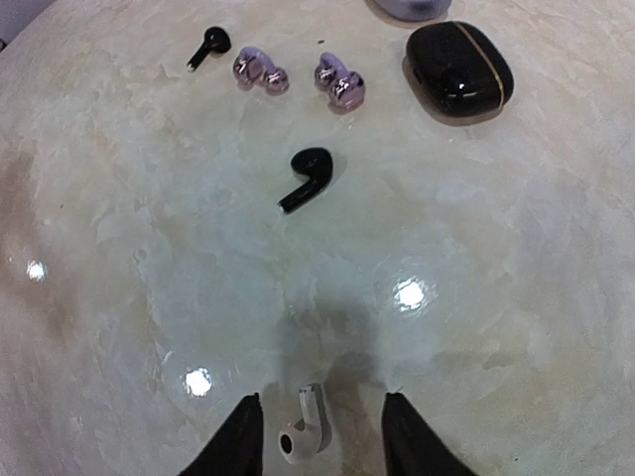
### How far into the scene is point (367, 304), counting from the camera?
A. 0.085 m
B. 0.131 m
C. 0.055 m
B.

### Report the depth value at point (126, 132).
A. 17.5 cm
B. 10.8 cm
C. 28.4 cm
A.

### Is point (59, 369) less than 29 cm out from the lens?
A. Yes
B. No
A.

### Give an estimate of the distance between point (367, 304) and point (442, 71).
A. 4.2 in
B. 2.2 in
A.

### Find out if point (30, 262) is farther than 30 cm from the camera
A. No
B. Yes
A.

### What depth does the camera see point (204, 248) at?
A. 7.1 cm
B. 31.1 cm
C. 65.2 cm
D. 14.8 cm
D.

